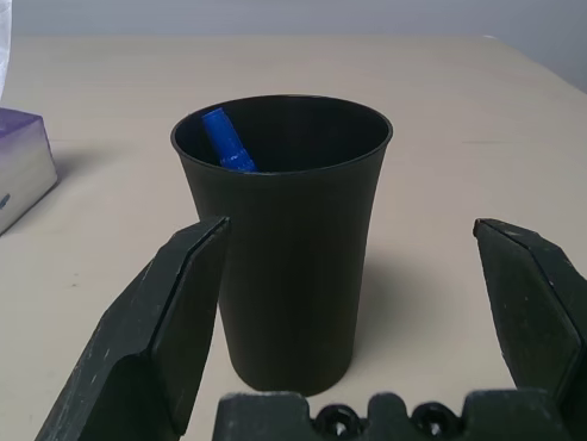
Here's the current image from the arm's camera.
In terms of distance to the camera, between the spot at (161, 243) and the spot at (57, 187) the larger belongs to the spot at (57, 187).
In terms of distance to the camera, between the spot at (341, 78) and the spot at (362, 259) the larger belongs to the spot at (341, 78).
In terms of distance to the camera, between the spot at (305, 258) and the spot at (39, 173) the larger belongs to the spot at (39, 173).
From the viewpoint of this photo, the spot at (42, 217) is 0.36 m away.
